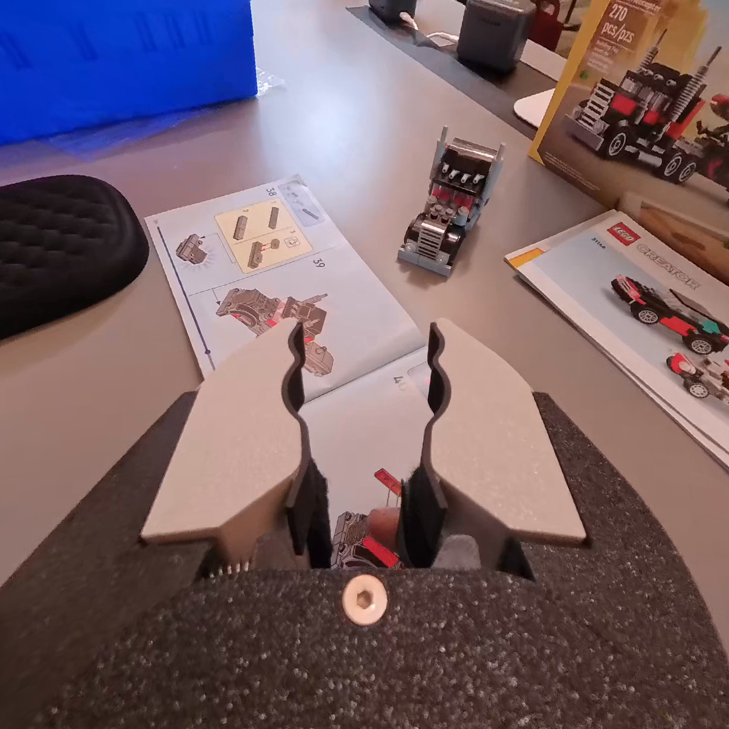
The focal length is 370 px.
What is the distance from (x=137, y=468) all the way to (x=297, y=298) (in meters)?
0.18

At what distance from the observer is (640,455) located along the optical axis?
19.9cm

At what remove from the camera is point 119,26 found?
278mm

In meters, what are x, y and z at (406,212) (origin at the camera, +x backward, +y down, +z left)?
(-0.293, -0.124, -0.035)

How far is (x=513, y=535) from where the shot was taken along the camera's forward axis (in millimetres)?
64

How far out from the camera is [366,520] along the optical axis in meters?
0.18

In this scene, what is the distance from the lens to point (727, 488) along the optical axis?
0.630 feet

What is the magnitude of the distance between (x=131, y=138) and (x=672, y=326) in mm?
463

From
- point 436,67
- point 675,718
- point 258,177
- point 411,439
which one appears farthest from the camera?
point 436,67

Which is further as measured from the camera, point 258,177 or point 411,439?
point 258,177

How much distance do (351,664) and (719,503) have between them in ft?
0.77

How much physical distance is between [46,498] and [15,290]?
0.12m

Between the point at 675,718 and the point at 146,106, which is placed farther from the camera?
the point at 146,106

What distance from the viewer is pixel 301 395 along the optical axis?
10.8cm

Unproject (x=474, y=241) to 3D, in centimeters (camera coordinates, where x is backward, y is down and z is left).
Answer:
(-27.9, -9.7, -8.6)

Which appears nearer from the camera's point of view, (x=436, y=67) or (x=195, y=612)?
(x=195, y=612)

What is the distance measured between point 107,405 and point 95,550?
0.557 ft

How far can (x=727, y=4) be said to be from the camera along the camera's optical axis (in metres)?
0.19

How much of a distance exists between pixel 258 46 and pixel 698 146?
18.77 inches

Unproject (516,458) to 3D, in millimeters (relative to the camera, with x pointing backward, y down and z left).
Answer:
(-76, 19, -32)

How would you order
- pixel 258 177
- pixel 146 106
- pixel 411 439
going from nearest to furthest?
pixel 411 439, pixel 258 177, pixel 146 106

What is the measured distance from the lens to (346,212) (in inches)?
11.39

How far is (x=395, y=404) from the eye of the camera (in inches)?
8.19
